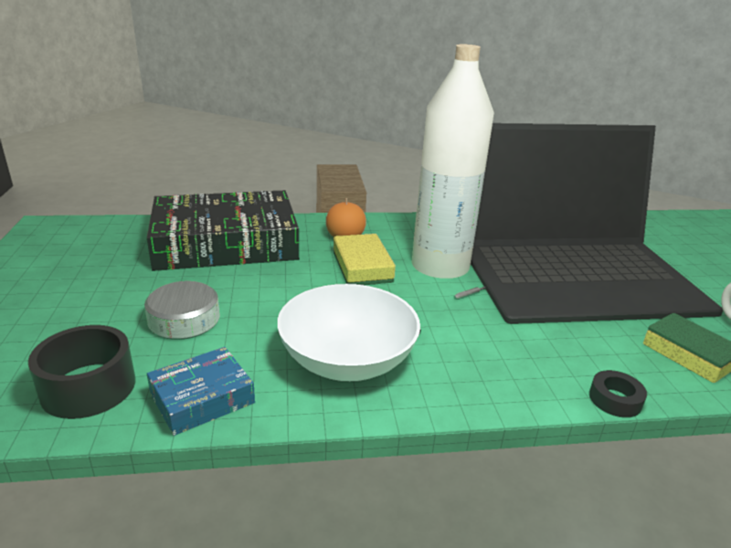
As for the spot at pixel x=429, y=499 and the bottle located at x=452, y=169, the farther away is the spot at pixel x=429, y=499.
As for the sponge located at x=364, y=259 and the spot at pixel x=99, y=468, the farther away is the sponge located at x=364, y=259.
As for the spot at pixel x=476, y=121 and the spot at pixel x=595, y=267, the farther away is the spot at pixel x=595, y=267.
As for the spot at pixel x=598, y=385 and the spot at pixel x=496, y=149, the farther away is the spot at pixel x=496, y=149.
From where the picture was taken, the spot at pixel x=121, y=396 is about 569 millimeters away.
The real-world distance between the spot at pixel x=99, y=468 and the sponge located at x=364, y=259 is approximately 422 millimeters.
